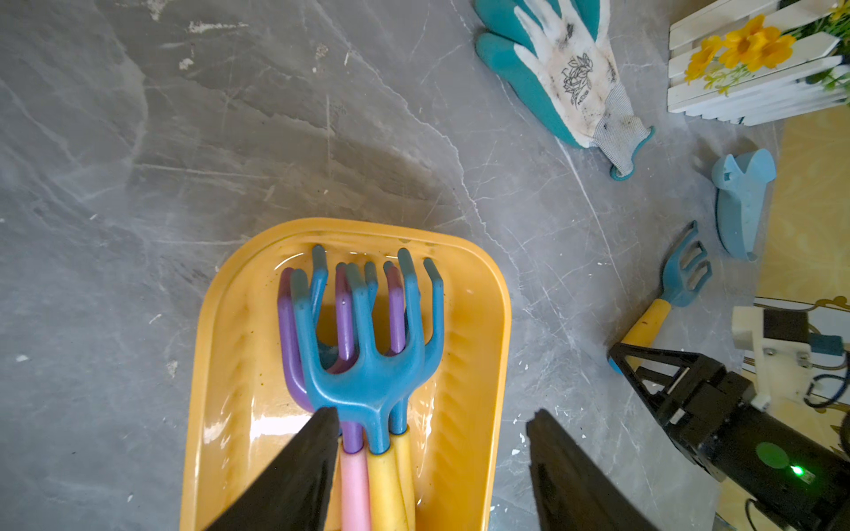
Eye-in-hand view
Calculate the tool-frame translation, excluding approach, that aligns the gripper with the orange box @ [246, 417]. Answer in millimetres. It's 115 millimetres left and 82 millimetres down in the gripper's frame.
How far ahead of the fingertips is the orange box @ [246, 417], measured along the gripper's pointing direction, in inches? About 2.5 inches.
